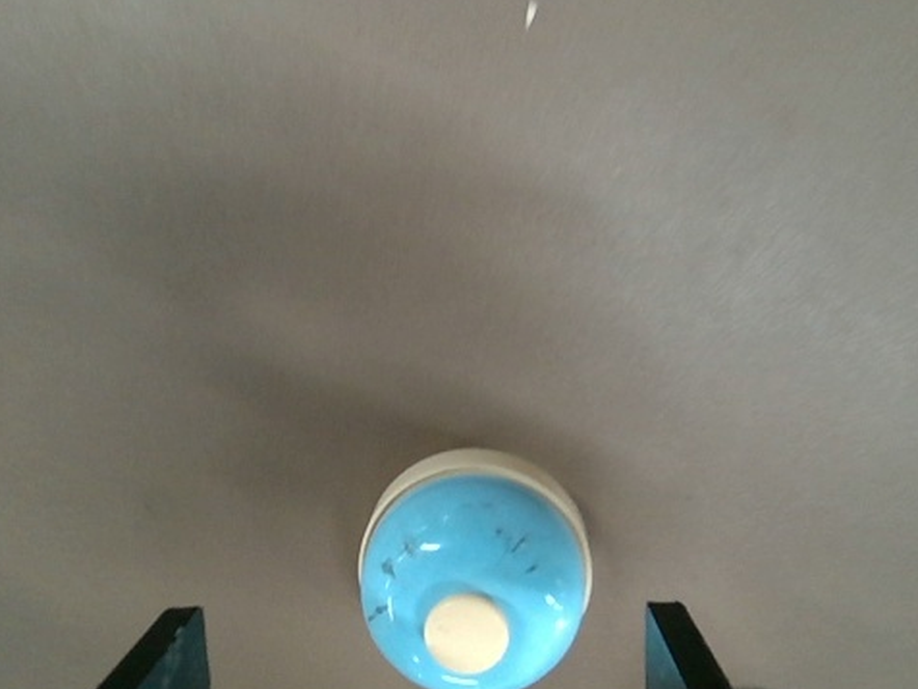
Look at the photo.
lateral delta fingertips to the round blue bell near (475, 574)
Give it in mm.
11mm right
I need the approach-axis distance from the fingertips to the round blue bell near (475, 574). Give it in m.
0.009m
